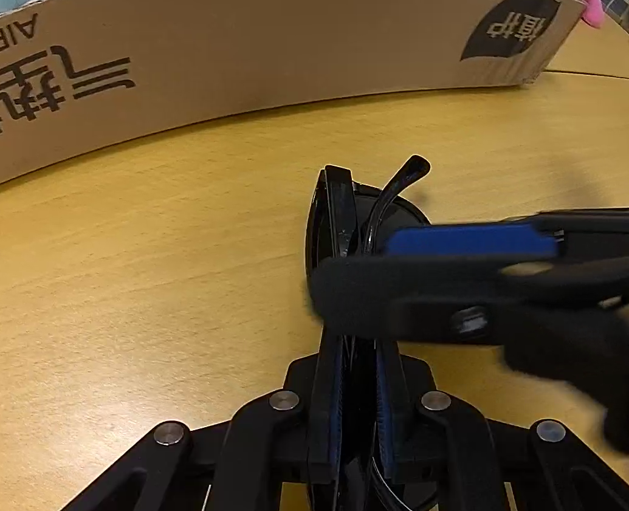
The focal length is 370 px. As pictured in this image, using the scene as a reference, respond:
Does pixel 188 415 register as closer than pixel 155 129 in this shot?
Yes

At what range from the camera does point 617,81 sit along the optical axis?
29.8cm

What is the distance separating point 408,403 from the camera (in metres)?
0.081

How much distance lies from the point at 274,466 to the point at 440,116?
200mm

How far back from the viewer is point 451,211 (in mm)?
170

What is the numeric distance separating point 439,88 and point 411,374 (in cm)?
18.0

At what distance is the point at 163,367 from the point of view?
12.4 centimetres

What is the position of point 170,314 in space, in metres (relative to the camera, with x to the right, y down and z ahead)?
(-0.055, 0.023, 0.133)

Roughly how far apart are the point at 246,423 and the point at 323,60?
153 millimetres

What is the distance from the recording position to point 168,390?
0.121 meters

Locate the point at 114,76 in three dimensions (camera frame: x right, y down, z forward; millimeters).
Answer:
(-83, -70, 123)

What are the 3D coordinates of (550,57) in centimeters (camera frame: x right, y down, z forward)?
(17.0, -14.4, 20.4)

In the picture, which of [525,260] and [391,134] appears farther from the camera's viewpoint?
[391,134]

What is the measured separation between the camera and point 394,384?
0.087 m

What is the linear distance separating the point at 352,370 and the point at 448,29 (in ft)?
0.555

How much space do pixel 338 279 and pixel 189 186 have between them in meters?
0.103

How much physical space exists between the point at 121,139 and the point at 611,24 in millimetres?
814

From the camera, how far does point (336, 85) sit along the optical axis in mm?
176

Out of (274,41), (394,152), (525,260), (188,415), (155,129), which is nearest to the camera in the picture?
(525,260)

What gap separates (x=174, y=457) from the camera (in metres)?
0.064

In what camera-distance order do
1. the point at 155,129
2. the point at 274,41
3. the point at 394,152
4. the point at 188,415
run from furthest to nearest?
the point at 394,152 > the point at 155,129 > the point at 274,41 > the point at 188,415

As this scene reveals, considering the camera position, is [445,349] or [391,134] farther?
[391,134]
